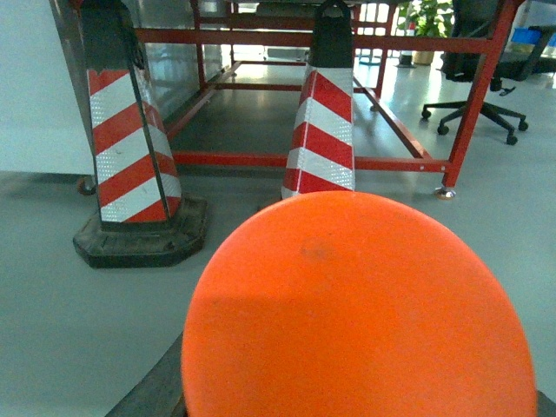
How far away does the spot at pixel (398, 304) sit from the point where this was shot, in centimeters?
7.1 centimeters
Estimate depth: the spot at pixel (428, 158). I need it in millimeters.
1367 millimeters
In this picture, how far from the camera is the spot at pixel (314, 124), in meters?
0.921 meters
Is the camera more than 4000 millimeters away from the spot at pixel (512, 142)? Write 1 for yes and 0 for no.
0
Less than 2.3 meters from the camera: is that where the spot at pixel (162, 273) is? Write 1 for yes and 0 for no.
1
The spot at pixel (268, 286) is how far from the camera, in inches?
3.0 inches
